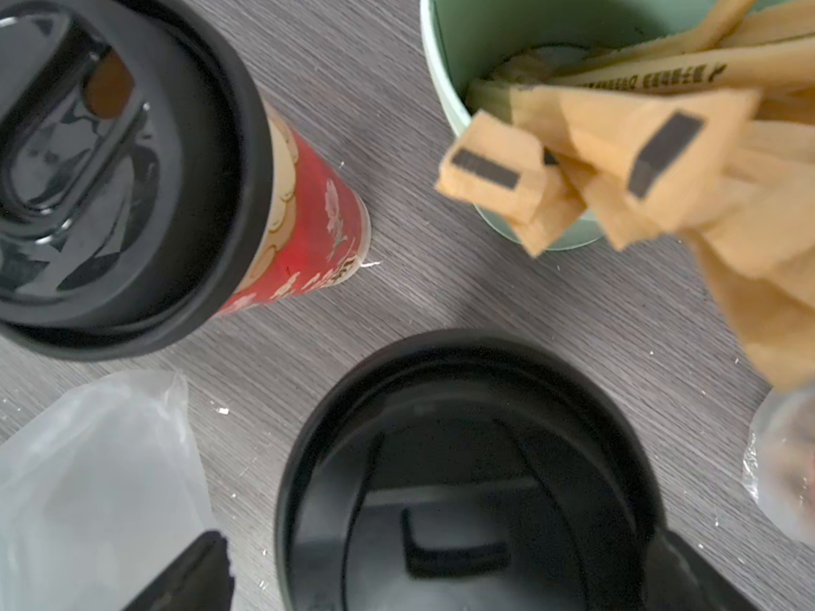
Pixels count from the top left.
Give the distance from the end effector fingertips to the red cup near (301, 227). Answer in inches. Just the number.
3.9
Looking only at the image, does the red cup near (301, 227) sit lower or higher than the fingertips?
higher
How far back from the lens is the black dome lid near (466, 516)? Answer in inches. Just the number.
3.8
